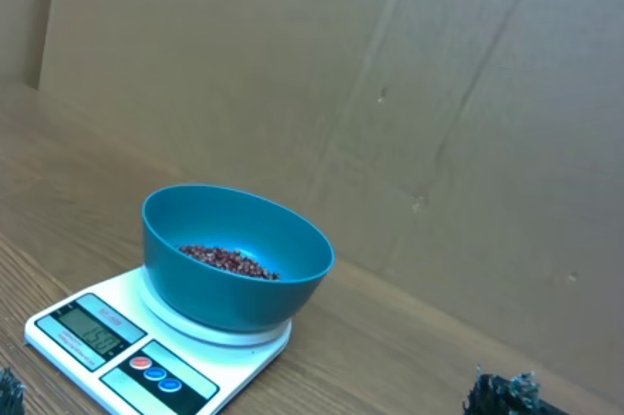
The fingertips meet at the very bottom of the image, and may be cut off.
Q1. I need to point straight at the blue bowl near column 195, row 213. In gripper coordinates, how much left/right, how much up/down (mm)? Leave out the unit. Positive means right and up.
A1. (-53, -106)

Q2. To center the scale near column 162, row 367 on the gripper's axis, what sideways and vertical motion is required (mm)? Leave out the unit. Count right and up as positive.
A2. (-63, -162)

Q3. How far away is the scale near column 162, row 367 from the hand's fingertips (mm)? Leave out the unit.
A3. 260

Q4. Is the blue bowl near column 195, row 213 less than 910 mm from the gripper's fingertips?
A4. yes

